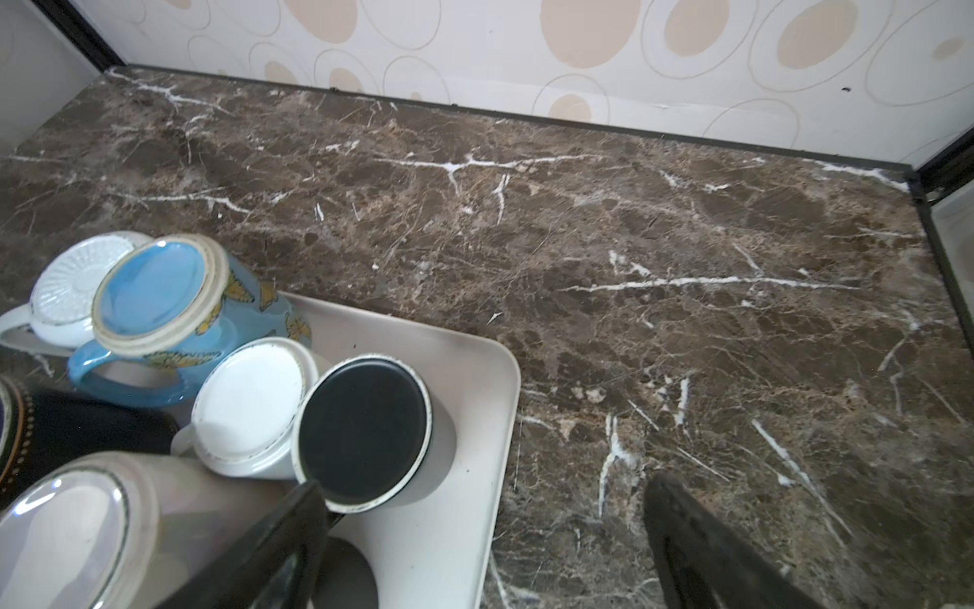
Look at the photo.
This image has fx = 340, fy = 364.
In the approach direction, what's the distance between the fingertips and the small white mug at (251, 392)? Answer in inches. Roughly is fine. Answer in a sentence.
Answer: Only counting the approach direction, the small white mug at (251, 392) is forward of the fingertip plane by 4 in.
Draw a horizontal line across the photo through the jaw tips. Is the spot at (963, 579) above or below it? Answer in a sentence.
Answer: In the photo, the spot at (963, 579) is below the jaw tips.
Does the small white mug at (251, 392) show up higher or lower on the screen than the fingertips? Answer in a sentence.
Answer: In the shot, the small white mug at (251, 392) appears higher than the fingertips.
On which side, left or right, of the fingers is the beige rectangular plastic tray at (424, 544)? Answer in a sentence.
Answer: Aligning the TCP with the beige rectangular plastic tray at (424, 544) requires a shift to the left.
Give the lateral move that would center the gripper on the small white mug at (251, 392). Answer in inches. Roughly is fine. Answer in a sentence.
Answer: The left/right gap between the gripper fingers and the small white mug at (251, 392) measures 6 in to the left.
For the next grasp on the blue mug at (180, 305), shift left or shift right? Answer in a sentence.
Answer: Compared with the jaws, the blue mug at (180, 305) is off to the left.
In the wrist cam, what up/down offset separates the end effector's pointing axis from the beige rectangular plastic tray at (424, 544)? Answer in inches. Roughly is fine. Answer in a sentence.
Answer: In the gripper frame, the vertical correction needed to align with the beige rectangular plastic tray at (424, 544) is 7 in down.
